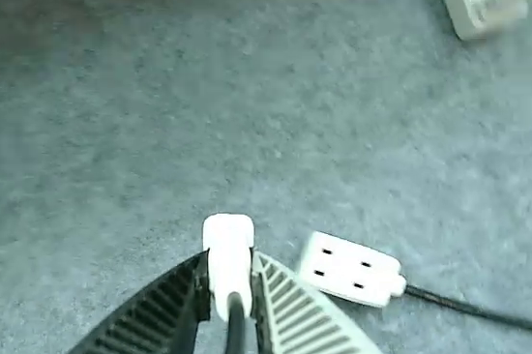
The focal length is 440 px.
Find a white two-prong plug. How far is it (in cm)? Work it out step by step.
Location: (228, 236)
Edges: (208, 267), (251, 267)
Size in the image = 251 − 208 = 43 px
True size ≈ 1.2 cm
Distance from the camera = focal length × true size ÷ size in the image = 440 × 1.2 ÷ 43 = 12.3 cm
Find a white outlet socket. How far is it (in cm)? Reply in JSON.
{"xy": [351, 269], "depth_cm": 23.0}
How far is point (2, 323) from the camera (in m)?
0.263
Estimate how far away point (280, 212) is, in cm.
25.4
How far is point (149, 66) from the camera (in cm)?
26.3
